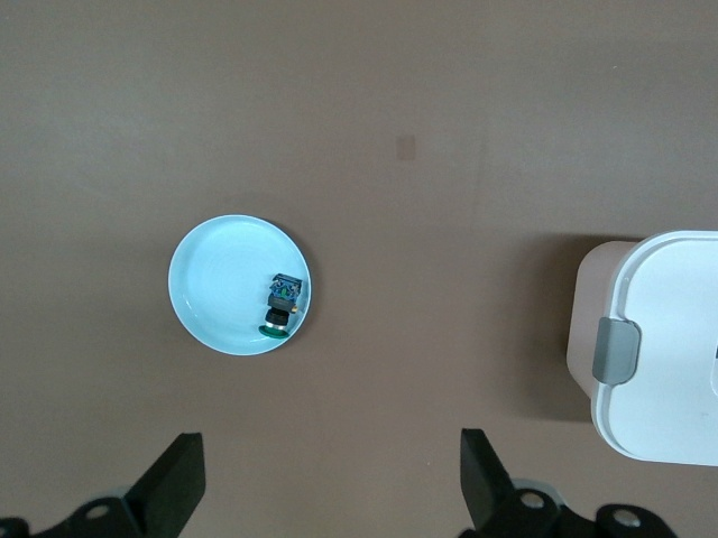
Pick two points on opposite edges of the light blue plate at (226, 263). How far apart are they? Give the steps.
True span: about 18.3 cm
Edge pixels: (239, 215), (239, 354)
Span in pixels = 354 - 215 = 139 px
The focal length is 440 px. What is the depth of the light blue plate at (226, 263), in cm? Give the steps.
Depth = focal length * true span / span in pixels = 440 * 18.3 / 139 = 57.9 cm
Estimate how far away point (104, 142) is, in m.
0.547
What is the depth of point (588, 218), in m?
0.543
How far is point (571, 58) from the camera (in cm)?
51.3
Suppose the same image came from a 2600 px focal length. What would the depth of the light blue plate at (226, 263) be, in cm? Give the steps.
Depth = focal length * true span / span in pixels = 2600 * 18.3 / 139 = 342.3 cm
